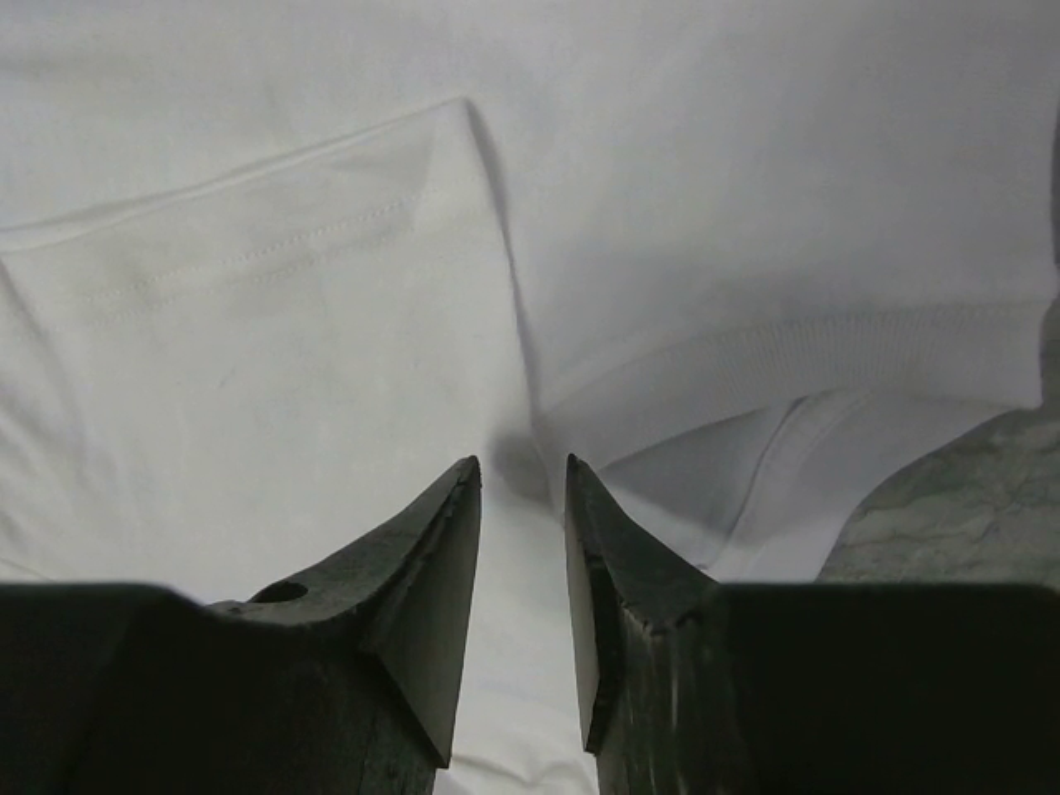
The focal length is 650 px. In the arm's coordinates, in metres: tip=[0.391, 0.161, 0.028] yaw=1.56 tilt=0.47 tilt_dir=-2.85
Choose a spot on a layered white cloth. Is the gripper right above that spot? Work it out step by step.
Layered white cloth: pixel (719, 249)
Going straight down, the gripper lands at: (531, 444)
Gap right in the image ≈ 0.040 m
Gap up in the image ≈ 0.049 m
Image right, in the arm's axes = (cos(yaw), sin(yaw)) = (cos(1.56), sin(1.56)) = (0.011, 1.000)
Image up, in the arm's axes = (-sin(yaw), cos(yaw)) = (-1.000, 0.011)
Move = gap right × image right + gap up × image up = 0.040 × (0.011, 1.000) + 0.049 × (-1.000, 0.011) = (-0.049, 0.041) m
New position = tip + move = (0.391, 0.161) + (-0.049, 0.041) = (0.342, 0.202) m
Length of the move = √((-0.049)² + 0.041²) = 0.064 m
Lined up (within 0.02 m)? 0.064 ≥ 0.02, so no
